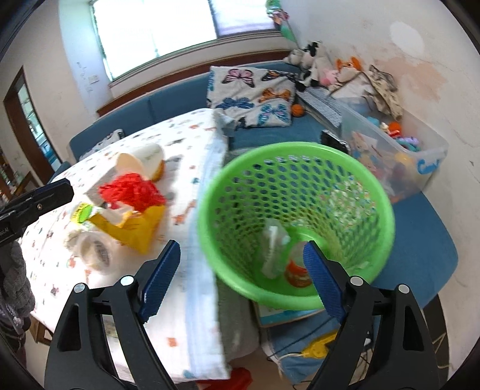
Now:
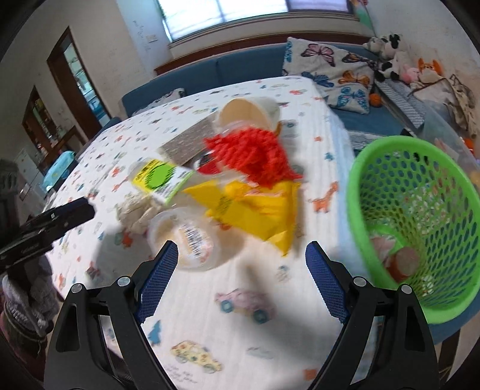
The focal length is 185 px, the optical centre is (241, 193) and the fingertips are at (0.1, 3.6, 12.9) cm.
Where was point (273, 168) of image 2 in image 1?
[140, 199]
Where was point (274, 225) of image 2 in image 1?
[136, 236]
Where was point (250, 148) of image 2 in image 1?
[122, 188]
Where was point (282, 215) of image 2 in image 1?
[138, 229]
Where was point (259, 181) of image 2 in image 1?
[137, 209]
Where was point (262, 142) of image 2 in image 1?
[130, 183]
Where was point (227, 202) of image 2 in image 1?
[106, 223]
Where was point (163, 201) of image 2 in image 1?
[85, 230]
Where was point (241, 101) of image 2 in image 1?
[124, 154]
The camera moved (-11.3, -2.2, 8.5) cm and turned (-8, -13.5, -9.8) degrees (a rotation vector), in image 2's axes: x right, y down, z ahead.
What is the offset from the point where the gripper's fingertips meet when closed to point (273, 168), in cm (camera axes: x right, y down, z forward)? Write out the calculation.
In image 1: (140, 199)
Lens distortion: too large to triangulate
Depth ~ 17.1 cm
Right of the camera = (x - centre x) * depth / focal length = (273 - 241) * 17.1 / 185 = 3.0 cm
Down from the camera = (y - centre y) * depth / focal length = (168 - 193) * 17.1 / 185 = -2.3 cm
Offset = (right, down, depth) - fingertips = (3.0, -2.3, 17.1) - (0.1, 3.6, 12.9) = (2.9, -5.9, 4.2) cm
Would the fingertips close on that exact spot? no
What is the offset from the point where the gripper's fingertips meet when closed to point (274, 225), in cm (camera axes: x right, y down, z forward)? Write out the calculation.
In image 1: (136, 236)
Lens distortion: too large to triangulate
Depth ~ 13.9 cm
Right of the camera = (x - centre x) * depth / focal length = (274 - 241) * 13.9 / 185 = 2.5 cm
Down from the camera = (y - centre y) * depth / focal length = (225 - 193) * 13.9 / 185 = 2.4 cm
Offset = (right, down, depth) - fingertips = (2.5, 2.4, 13.9) - (0.1, 3.6, 12.9) = (2.4, -1.2, 1.0) cm
Would the fingertips close on that exact spot? maybe
